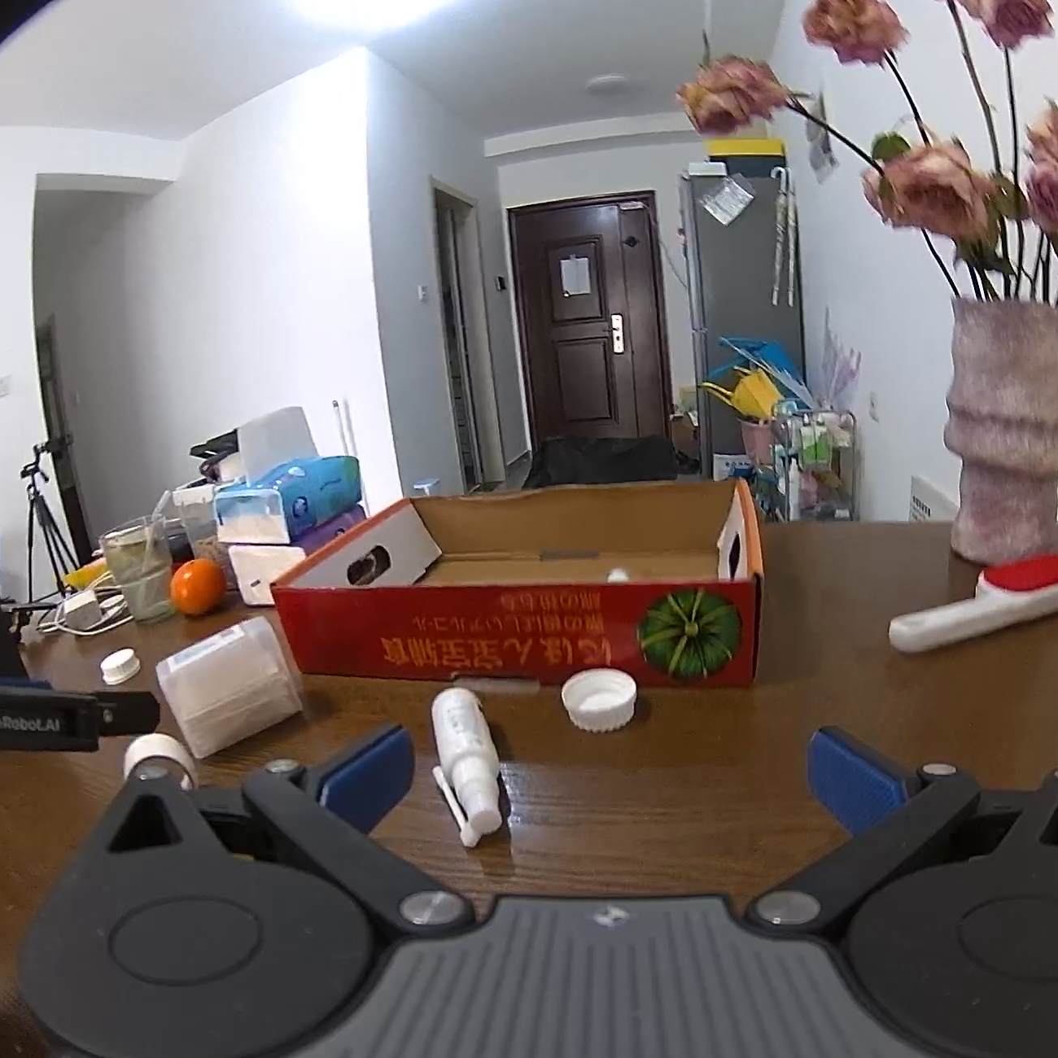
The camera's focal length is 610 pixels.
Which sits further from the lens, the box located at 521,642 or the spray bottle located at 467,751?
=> The farther one is the box.
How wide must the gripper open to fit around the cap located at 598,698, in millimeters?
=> About 43 mm, judging by the image.
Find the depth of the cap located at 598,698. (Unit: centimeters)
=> About 33.5 cm.
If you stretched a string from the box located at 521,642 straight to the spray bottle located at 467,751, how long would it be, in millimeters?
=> They're about 99 mm apart.
